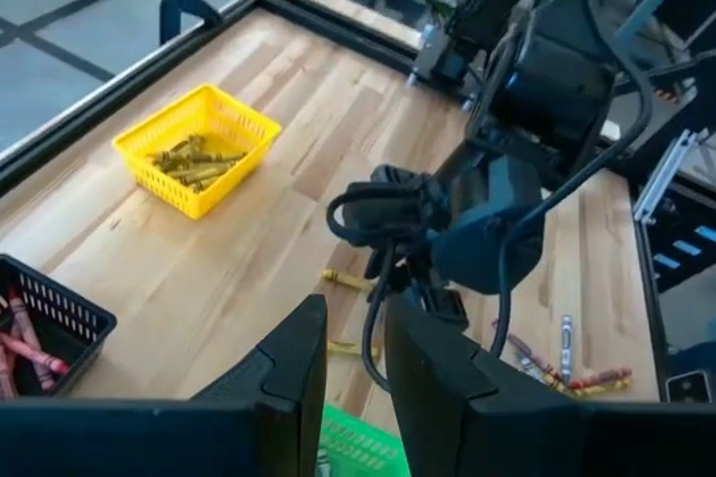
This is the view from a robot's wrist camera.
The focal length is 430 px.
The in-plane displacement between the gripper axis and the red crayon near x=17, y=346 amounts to 243 millimetres left and 132 millimetres down.
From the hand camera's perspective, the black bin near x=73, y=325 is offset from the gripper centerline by 129 millimetres down.
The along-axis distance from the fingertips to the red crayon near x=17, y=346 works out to 182 millimetres.
